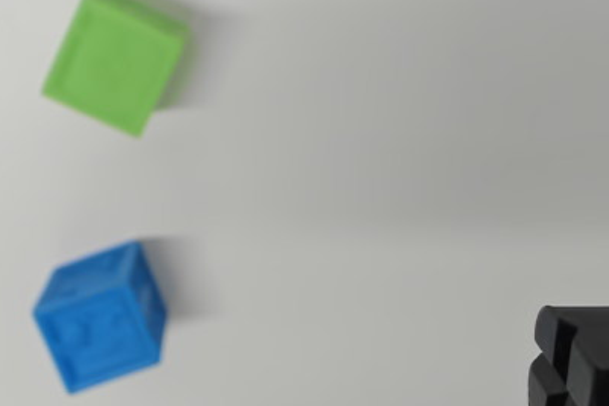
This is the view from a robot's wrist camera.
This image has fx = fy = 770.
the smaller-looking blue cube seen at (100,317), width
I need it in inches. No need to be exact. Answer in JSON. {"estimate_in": 3}
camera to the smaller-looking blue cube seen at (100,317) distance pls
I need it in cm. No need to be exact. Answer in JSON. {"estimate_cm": 41}
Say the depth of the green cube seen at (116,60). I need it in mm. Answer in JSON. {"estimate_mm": 375}
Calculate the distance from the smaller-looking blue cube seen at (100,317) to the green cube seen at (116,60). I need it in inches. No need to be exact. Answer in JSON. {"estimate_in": 5}
